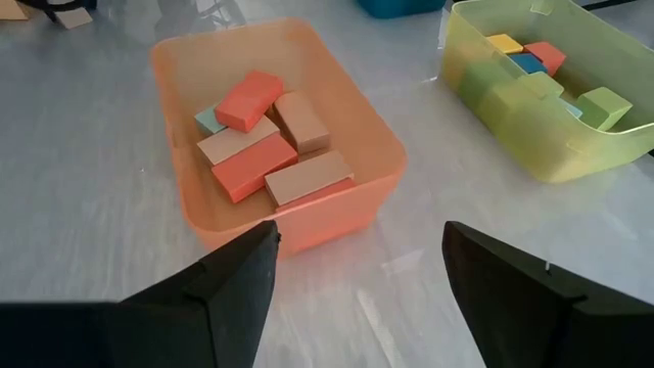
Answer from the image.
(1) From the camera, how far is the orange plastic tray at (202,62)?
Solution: About 271mm.
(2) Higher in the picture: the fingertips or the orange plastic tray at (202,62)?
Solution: The orange plastic tray at (202,62).
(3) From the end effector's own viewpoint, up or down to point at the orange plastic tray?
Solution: Up.
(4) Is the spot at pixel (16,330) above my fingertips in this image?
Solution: No.
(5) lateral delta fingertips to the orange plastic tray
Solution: Left 112mm.
